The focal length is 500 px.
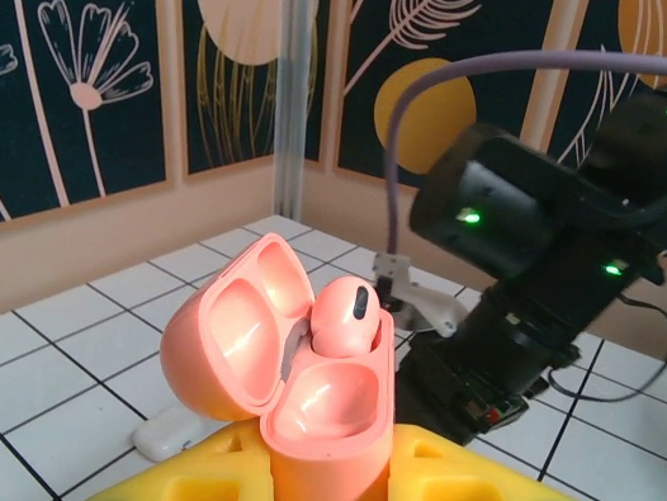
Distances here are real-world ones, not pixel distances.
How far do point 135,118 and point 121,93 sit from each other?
0.04m

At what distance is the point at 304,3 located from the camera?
86.2cm

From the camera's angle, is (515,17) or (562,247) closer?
(562,247)

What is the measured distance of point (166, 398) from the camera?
19.68 inches

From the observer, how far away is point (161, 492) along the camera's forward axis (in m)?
0.06

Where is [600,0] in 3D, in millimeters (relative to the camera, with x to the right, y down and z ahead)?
(330, -309, 638)

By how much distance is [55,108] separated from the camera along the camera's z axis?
23.58 inches

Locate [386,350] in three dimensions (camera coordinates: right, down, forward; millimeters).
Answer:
(11, 20, 102)

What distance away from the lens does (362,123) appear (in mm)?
882

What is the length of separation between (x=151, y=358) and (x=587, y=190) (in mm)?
475

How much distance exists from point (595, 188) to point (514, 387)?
124 millimetres

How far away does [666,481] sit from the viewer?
46.5 centimetres

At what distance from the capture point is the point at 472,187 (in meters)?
0.25

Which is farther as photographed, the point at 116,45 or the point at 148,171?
the point at 148,171

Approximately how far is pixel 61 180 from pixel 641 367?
2.526 feet

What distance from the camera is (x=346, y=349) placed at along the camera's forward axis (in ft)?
0.33

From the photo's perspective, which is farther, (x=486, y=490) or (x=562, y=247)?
(x=562, y=247)
